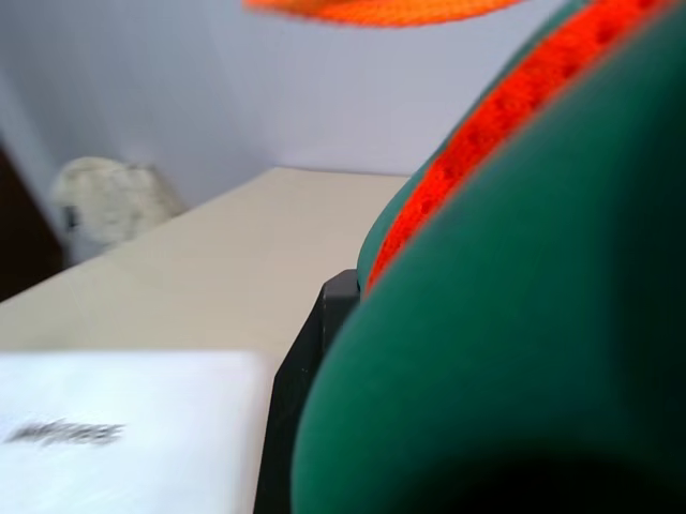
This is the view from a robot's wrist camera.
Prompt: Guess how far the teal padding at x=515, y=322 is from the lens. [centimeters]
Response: 6.7 centimeters

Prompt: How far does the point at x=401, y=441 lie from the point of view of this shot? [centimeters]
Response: 6.2 centimeters

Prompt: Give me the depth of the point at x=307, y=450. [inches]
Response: 2.5 inches

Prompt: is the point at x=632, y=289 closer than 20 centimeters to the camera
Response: yes

